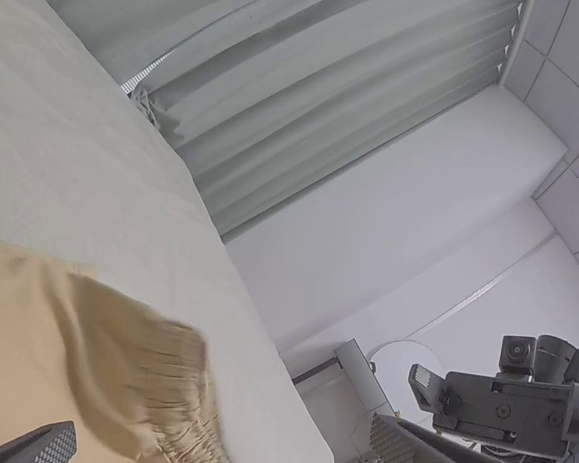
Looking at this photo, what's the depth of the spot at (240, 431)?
0.370 metres

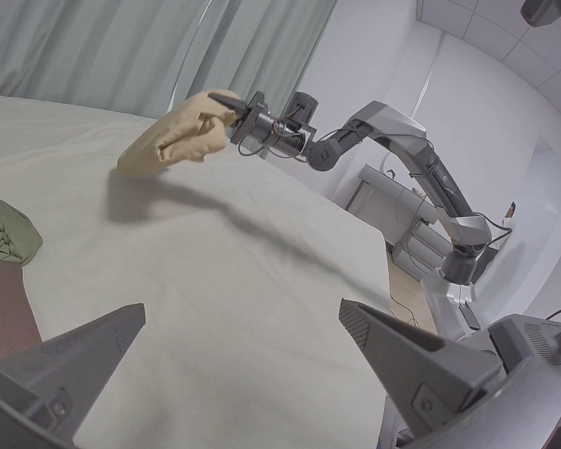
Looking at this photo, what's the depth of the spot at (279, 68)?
1.621 metres

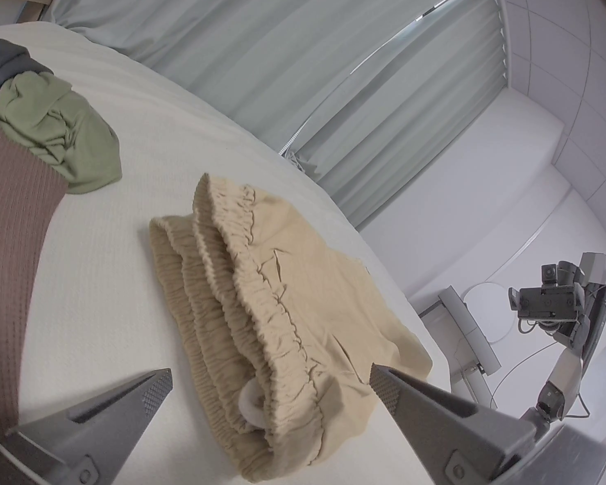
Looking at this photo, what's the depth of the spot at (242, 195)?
0.120 metres

